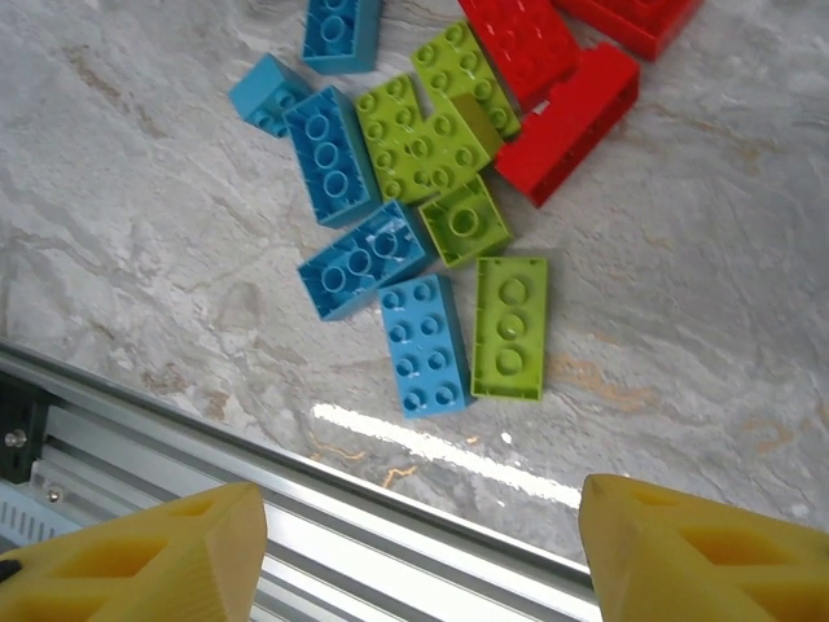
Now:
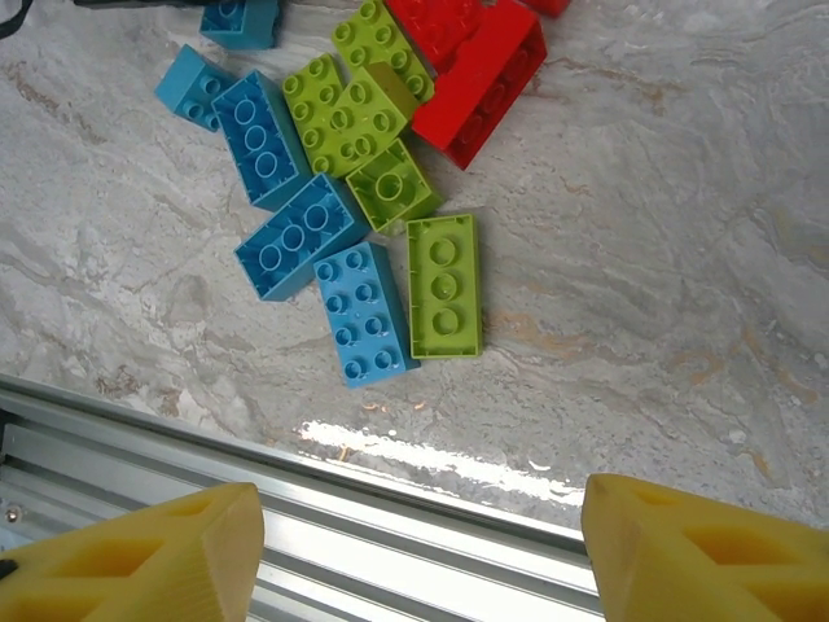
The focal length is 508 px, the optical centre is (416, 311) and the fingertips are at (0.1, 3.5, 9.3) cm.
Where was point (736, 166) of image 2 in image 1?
[827, 237]
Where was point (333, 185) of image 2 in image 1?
[405, 213]
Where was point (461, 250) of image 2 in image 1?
[531, 292]
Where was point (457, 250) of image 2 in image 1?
[527, 292]
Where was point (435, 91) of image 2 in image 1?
[521, 130]
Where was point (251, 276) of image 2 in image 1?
[313, 296]
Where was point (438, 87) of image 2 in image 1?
[525, 128]
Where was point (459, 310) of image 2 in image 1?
[523, 351]
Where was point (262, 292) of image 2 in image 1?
[323, 312]
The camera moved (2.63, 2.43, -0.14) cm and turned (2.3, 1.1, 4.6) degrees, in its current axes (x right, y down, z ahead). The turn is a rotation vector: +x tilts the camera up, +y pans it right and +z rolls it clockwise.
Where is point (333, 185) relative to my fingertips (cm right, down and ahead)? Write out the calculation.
Same point in image 1: (405, 213)
Lens distortion: small
Corrected for the turn = (405, 213) rotated by (-2.3, -1.1, -4.6) degrees = (388, 235)
Disparity in x = 388 - 333 = 55 px
Pixels from centre = 388 - 416 = -28 px
Depth = (focal length * move right - pixels from centre * move ahead) / disparity = (508 * 2.63 - (-28) * (-0.14)) / 55 = (1336.04 - 3.92) / 55 = 1332.12 / 55 = 24.2 cm
Right of the camera = (x - centre x) * depth / focal length = (333 - 416) * 24.2 / 508 = -4.0 cm
Down from the camera = (y - centre y) * depth / focal length = (185 - 311) * 24.2 / 508 = -6.0 cm
Offset = (right, down, depth) - fingertips = (-4.0, -6.0, 24.2) - (0.1, 3.5, 9.3) = (-4.1, -9.5, 14.9) cm
If I closed now, would that point be between the fingertips? no
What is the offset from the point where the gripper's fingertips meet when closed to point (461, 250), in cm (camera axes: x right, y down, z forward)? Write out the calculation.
Same point in image 1: (531, 292)
Lens distortion: small
Corrected for the turn = (531, 292) rotated by (-2.3, -1.1, -4.6) degrees = (520, 304)
Disparity in x = 520 - 461 = 59 px
Pixels from centre = 520 - 416 = 104 px
Depth = (focal length * move right - pixels from centre * move ahead) / disparity = (508 * 2.63 - 104 * (-0.14)) / 59 = (1336.04 - (-14.56)) / 59 = 1350.6 / 59 = 22.9 cm
Right of the camera = (x - centre x) * depth / focal length = (461 - 416) * 22.9 / 508 = 2.0 cm
Down from the camera = (y - centre y) * depth / focal length = (250 - 311) * 22.9 / 508 = -2.7 cm
Offset = (right, down, depth) - fingertips = (2.0, -2.7, 22.9) - (0.1, 3.5, 9.3) = (1.9, -6.2, 13.6) cm
If I closed now, would that point be between the fingertips? no
